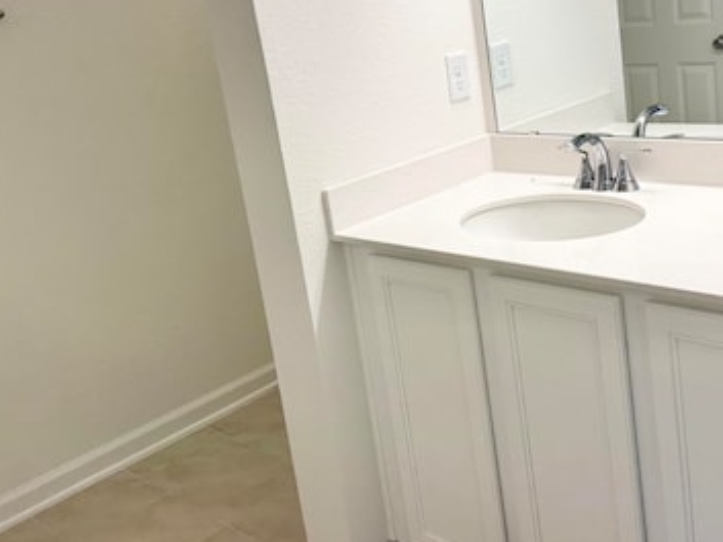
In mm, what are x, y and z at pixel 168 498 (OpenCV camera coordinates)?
(-529, 626, 2681)

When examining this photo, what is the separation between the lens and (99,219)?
2.75m

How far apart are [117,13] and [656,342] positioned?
192 centimetres

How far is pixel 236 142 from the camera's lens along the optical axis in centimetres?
189

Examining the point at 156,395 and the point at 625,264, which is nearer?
the point at 625,264

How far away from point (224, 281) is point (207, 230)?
0.61 ft

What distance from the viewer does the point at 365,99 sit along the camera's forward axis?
1926 mm

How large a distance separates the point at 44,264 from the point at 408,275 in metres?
1.30

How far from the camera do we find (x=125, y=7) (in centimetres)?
270

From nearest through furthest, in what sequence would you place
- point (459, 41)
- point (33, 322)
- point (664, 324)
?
point (664, 324) < point (459, 41) < point (33, 322)

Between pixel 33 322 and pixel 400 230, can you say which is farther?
pixel 33 322

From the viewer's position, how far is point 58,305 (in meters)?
2.71

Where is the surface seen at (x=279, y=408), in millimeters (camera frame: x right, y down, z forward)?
(-262, 443, 3092)

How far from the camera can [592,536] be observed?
165 centimetres

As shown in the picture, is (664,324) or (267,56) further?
(267,56)

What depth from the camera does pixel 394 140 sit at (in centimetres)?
200

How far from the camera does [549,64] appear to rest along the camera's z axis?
2.09m

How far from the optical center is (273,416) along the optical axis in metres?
3.05

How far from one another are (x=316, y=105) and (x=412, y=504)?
875mm

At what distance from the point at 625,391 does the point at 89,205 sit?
177 cm

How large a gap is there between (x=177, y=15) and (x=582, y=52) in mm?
1341

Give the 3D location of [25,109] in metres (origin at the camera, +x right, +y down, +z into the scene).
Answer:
(-0.91, -0.44, 2.56)

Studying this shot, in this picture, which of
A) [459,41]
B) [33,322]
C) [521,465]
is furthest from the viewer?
[33,322]
